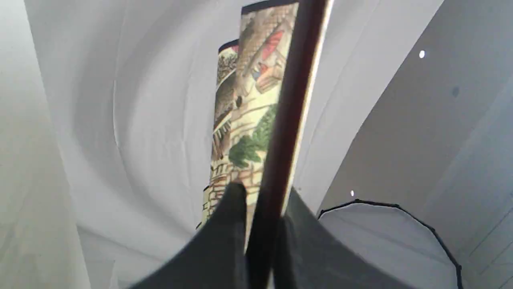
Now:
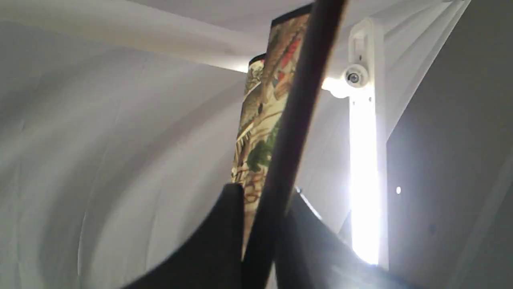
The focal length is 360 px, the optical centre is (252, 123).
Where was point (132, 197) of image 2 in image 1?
[162, 67]
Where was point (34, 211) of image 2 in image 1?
[58, 85]
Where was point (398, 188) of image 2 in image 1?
[424, 52]
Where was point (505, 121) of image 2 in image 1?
out of view
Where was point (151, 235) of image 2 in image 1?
[185, 105]
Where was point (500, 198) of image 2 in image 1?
out of view
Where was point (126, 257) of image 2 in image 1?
[162, 128]
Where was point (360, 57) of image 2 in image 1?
out of view
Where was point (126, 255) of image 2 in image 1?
[161, 126]
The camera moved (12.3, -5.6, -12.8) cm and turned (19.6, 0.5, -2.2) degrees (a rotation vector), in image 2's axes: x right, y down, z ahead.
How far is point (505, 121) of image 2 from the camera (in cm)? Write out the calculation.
Same point in image 1: out of view, so can't triangulate
Depth: about 245.7 cm
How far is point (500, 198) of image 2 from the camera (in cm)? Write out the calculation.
Same point in image 1: out of view, so can't triangulate
Depth: about 258.3 cm
